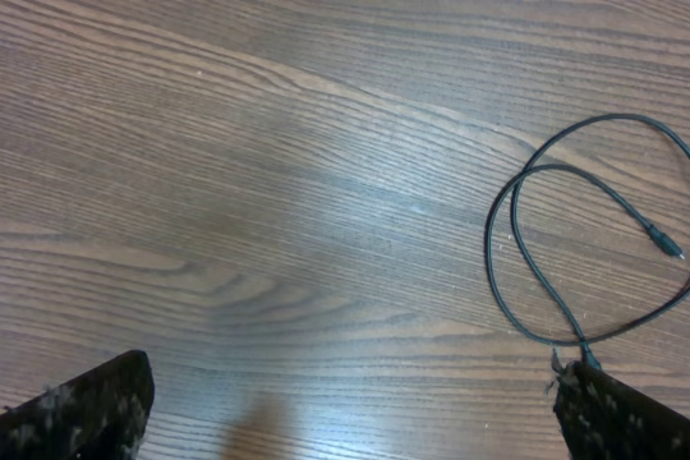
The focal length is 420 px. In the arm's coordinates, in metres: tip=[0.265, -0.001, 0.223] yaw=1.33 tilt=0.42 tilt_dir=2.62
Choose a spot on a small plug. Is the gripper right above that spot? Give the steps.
Small plug: pixel (659, 237)
Going straight down, the gripper lands at: (323, 257)
Error right in the image ~ 0.287 m
Error up in the image ~ 0.018 m
Image right, in the arm's axes = (cos(yaw), sin(yaw)) = (cos(1.33), sin(1.33)) = (0.238, 0.971)
Image up, in the arm's axes = (-sin(yaw), cos(yaw)) = (-0.971, 0.238)
Move = error right * image right + error up * image up = 0.287 * (0.238, 0.971) + 0.018 * (-0.971, 0.238) = (0.051, 0.283) m
New position = tip + move = (0.265, -0.001) + (0.051, 0.283) = (0.316, 0.282) m
Distance to move = sqrt(0.051**2 + 0.283**2) = 0.288 m
Lined up (within 0.02 m)? 0.288 >= 0.02, so no
